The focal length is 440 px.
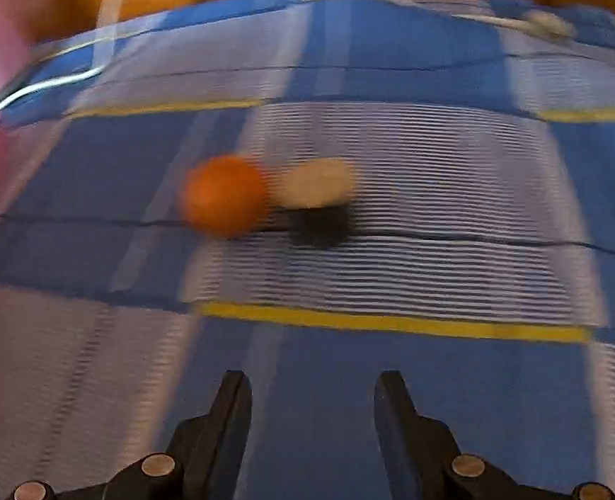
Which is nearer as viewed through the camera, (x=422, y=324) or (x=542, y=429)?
(x=542, y=429)

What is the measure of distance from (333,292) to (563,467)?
113 mm

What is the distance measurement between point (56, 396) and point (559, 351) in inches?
8.11

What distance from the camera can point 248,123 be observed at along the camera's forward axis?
0.26 meters

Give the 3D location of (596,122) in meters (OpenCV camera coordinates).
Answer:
(0.182, -0.082, 0.222)

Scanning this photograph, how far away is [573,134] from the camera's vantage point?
0.735ft

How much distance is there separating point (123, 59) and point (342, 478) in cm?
39.2

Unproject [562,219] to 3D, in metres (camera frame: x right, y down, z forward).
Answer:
(0.124, -0.016, 0.186)

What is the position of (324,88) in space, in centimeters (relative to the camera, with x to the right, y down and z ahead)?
(1.1, -10.7, 27.6)

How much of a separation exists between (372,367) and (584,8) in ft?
1.49

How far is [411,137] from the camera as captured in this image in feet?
0.78

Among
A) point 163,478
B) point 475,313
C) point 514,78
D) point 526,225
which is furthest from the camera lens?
point 514,78

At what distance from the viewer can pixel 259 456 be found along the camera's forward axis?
0.14m

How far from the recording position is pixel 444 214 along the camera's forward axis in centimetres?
19.8

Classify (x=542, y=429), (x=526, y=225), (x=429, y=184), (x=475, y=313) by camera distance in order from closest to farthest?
(x=542, y=429) → (x=475, y=313) → (x=526, y=225) → (x=429, y=184)

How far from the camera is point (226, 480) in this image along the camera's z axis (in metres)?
0.08

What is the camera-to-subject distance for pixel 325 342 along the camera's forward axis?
163mm

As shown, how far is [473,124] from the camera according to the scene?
236 millimetres

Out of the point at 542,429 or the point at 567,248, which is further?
the point at 567,248

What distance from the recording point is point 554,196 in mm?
196

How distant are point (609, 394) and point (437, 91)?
20.9cm

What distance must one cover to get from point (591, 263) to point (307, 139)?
16.5 centimetres

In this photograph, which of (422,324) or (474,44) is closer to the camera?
(422,324)
